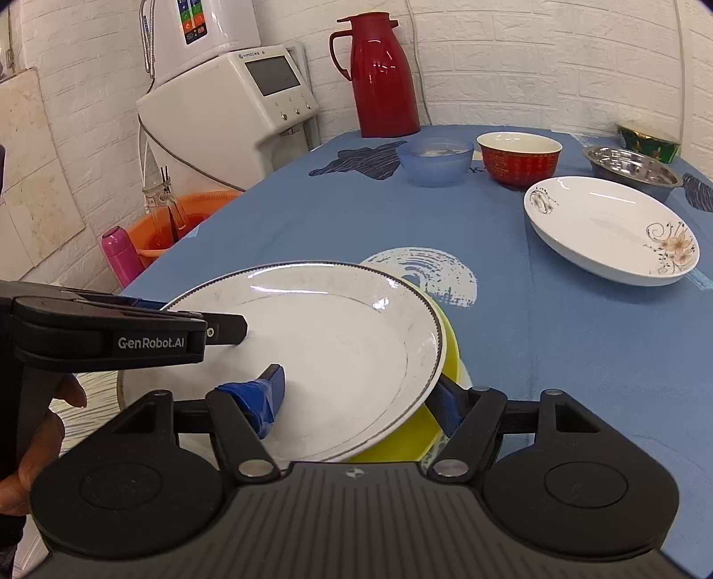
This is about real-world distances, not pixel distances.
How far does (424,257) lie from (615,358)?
172 mm

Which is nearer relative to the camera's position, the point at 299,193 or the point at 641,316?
the point at 641,316

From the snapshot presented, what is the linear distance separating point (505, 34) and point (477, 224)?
0.581 m

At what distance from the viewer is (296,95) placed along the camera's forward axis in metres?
0.701

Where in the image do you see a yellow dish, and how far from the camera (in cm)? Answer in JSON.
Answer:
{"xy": [401, 441], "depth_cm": 11.9}

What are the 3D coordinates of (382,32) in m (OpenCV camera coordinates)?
(0.055, -0.549, 0.551)

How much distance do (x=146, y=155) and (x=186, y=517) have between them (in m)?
1.109

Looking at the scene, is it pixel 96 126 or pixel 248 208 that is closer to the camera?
pixel 248 208

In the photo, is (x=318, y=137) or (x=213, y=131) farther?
(x=318, y=137)

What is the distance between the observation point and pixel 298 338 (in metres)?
0.175

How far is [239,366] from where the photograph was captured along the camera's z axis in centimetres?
16.1

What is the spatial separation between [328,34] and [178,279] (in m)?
0.721

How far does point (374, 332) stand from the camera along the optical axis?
16.9 cm

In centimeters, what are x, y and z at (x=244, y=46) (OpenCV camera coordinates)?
(-26.4, -57.7, 59.6)

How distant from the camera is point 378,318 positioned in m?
0.177

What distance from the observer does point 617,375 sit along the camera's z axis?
0.148 meters

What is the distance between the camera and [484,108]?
25.66 inches

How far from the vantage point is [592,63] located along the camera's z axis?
461 millimetres
